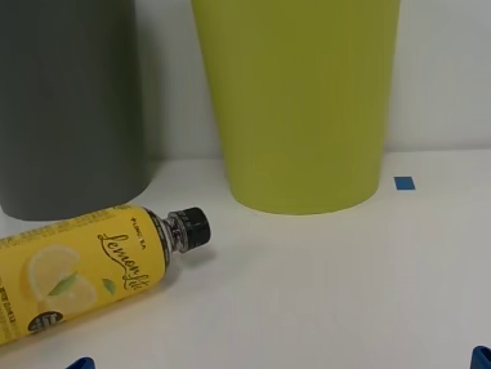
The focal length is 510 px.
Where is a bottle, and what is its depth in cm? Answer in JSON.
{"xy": [25, 284], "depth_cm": 30.2}
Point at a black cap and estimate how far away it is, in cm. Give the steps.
Location: (196, 226)
Opposite edges: (184, 210), (203, 244)
Apparent span = √((203 - 184)² + (244 - 210)²) = 39 px
Physical span ≈ 2.9 cm
Depth = focal length · physical span / apparent span = 510 · 2.9 / 39 = 37.9 cm
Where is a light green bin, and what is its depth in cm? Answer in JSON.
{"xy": [298, 62], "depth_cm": 40.9}
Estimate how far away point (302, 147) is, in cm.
44.6
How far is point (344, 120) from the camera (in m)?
0.442
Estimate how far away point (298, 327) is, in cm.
32.5
